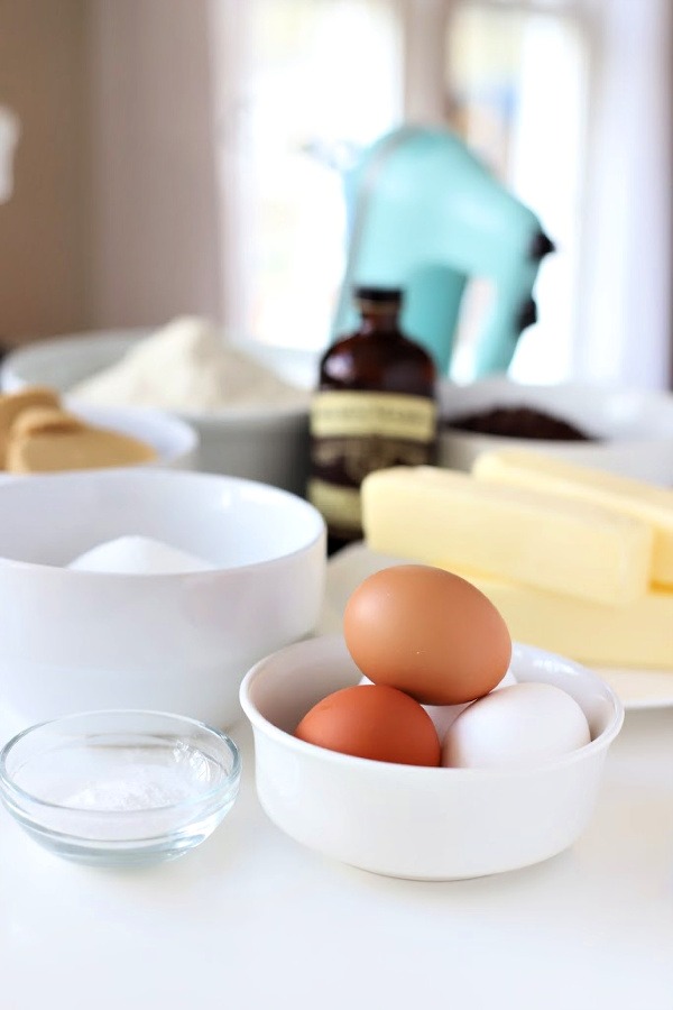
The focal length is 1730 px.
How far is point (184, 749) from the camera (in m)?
0.575
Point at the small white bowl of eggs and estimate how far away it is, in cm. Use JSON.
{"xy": [422, 744], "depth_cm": 53.7}
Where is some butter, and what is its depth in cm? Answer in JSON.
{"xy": [506, 534], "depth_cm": 68.7}
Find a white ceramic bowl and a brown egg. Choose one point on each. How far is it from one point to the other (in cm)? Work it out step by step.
White ceramic bowl: at (409, 795), depth ~ 51.6 cm
Brown egg: at (426, 634), depth ~ 55.2 cm
Offset across the image ~ 4.6 cm
Depth offset = 55.2 - 51.6 = 3.6 cm
Distance = sqrt(offset across the image**2 + depth offset**2) = sqrt(4.6**2 + 3.6**2) = 5.8 cm
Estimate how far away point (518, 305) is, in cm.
108.0
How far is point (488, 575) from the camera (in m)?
0.700
